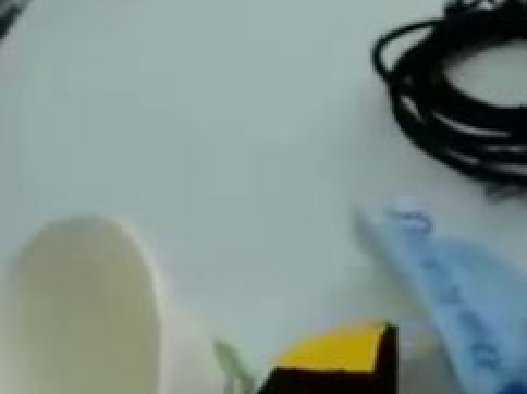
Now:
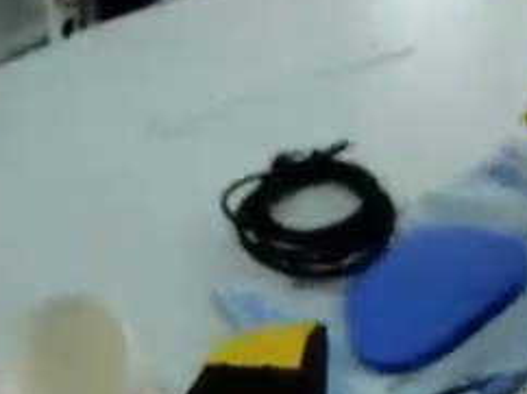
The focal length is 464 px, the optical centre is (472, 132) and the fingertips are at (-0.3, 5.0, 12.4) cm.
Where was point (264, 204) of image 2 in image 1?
[435, 62]
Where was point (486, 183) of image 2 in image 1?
out of view
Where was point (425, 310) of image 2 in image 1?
out of view
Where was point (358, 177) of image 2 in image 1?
out of view
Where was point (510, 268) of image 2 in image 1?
out of view
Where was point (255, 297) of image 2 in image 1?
[421, 218]
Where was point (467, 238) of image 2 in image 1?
out of view
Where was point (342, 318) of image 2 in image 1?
out of view
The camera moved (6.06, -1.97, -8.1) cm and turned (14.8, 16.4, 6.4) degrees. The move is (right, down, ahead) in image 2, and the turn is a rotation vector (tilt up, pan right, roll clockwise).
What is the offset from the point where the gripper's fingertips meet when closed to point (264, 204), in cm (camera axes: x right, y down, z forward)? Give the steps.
Same point in image 1: (435, 62)
Lens distortion: too large to triangulate
Depth ≈ 27.6 cm
Right of the camera ≈ -13.4 cm
Down from the camera ≈ 4.7 cm
Offset = (right, down, depth) - fingertips = (-13.4, 4.7, 27.6) - (-0.3, 5.0, 12.4) = (-13.1, -0.3, 15.2) cm
Would the fingertips close on that exact spot? no
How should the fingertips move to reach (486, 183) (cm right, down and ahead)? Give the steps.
Same point in image 1: out of view, so can't triangulate
Depth ≈ 30.0 cm
Right of the camera = (x - centre x) × depth / focal length = (486 - 472) × 30.0 / 464 = 0.9 cm
Down from the camera = (y - centre y) × depth / focal length = (183 - 132) × 30.0 / 464 = 3.3 cm
Offset = (right, down, depth) - fingertips = (0.9, 3.3, 30.0) - (-0.3, 5.0, 12.4) = (1.2, -1.7, 17.6) cm
Would the fingertips close on that exact spot? no
